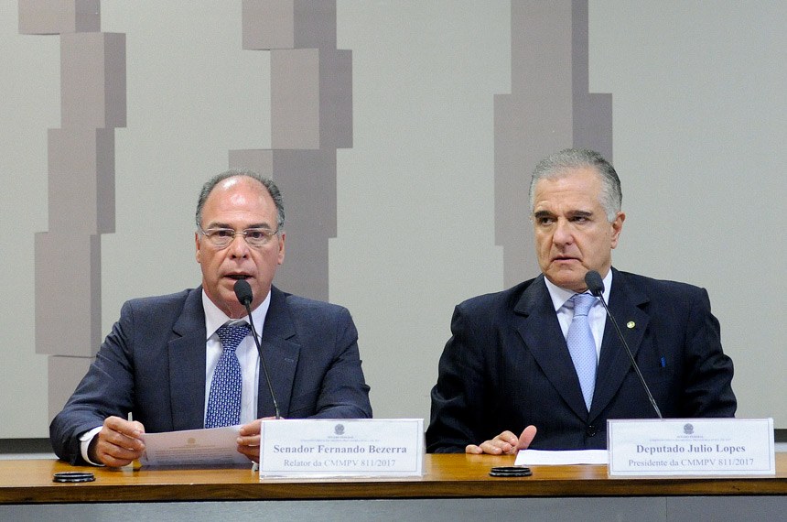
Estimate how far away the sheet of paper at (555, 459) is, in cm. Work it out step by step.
Endpoints: (515, 458), (608, 457)
Physical size ≈ 17.4 cm
Apparent size = sqrt((608 - 515)^2 + (458 - 457)^2) = 93 px
Focal length ≈ 3040 px
Depth = focal length * physical size / apparent size = 3040 * 17.4 / 93 = 568.8 cm
